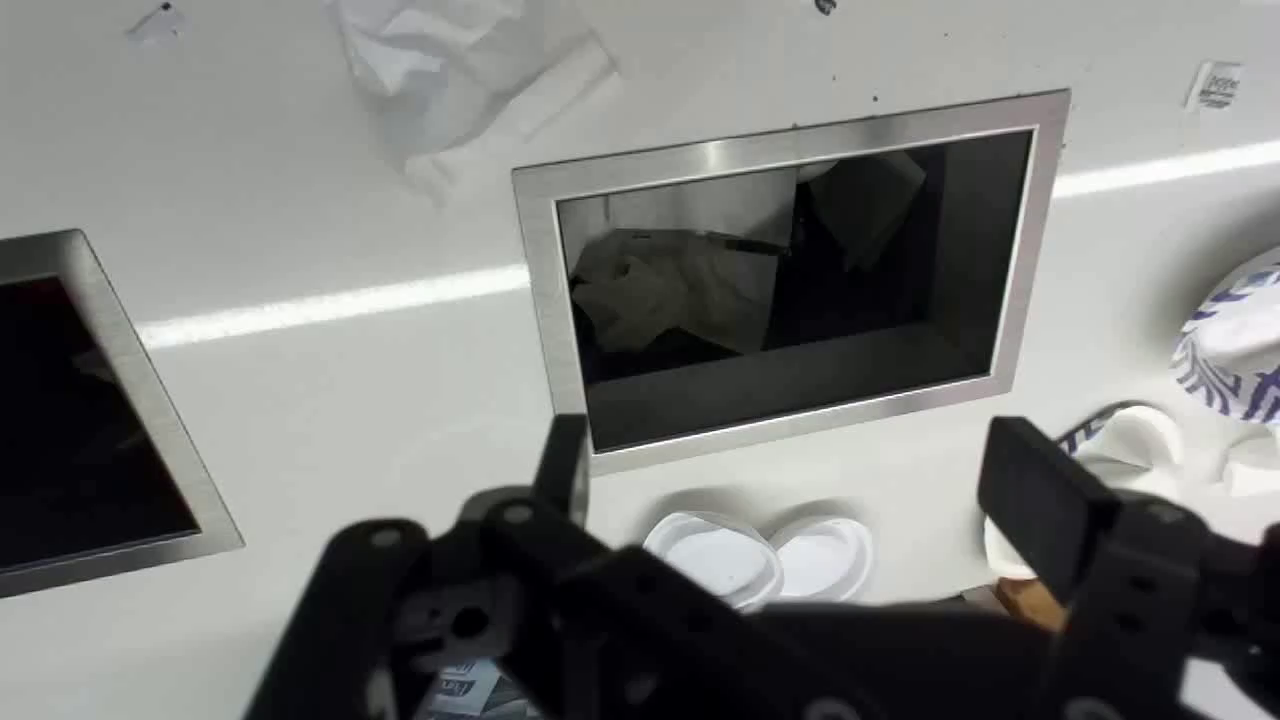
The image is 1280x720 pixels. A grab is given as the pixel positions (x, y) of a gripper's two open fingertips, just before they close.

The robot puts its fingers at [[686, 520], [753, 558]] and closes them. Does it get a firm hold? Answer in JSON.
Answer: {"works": false, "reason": "too_narrow"}

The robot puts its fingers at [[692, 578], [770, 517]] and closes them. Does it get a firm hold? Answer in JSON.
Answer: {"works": true}

